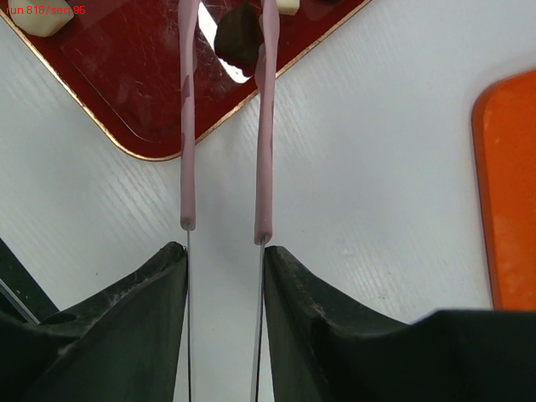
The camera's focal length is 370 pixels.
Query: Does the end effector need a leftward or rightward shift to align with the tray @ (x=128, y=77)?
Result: Left
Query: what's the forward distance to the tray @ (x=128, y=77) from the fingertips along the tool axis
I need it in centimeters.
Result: Approx. 10.7 cm
